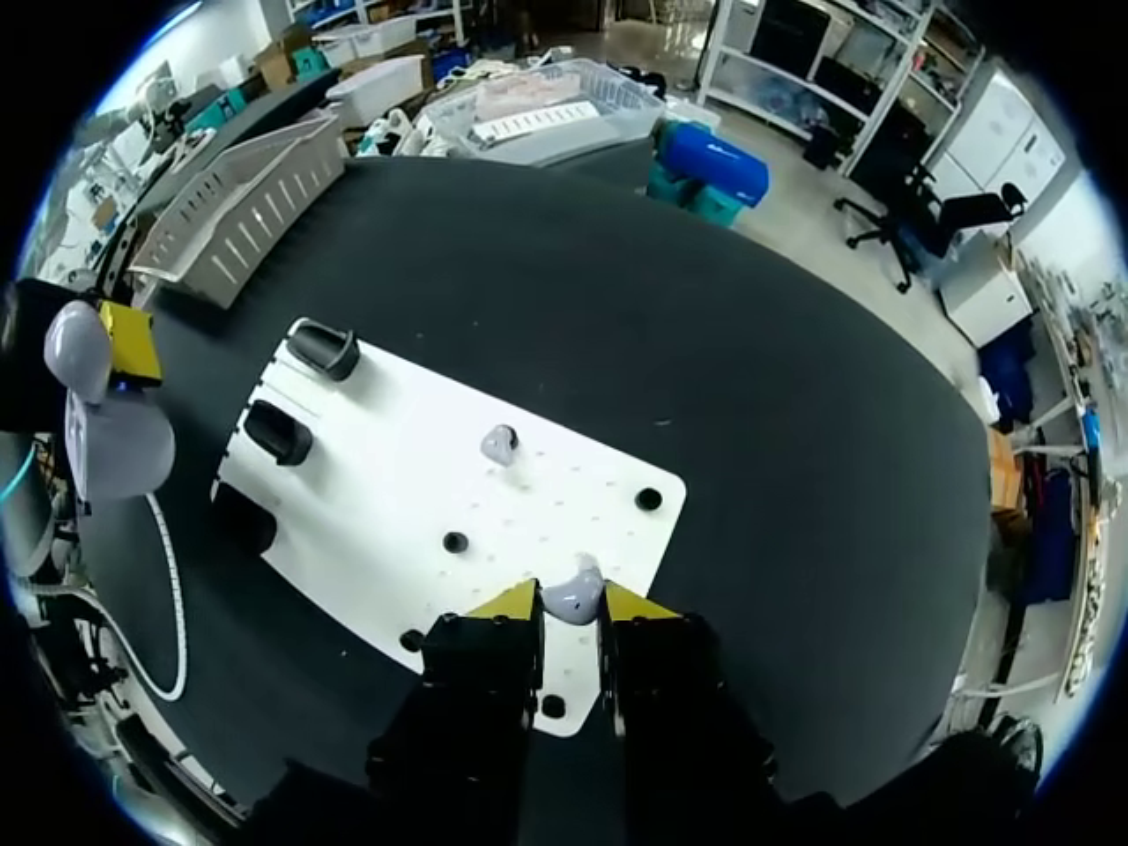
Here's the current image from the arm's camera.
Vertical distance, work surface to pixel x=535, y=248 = 0 centimetres
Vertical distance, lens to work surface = 20 centimetres
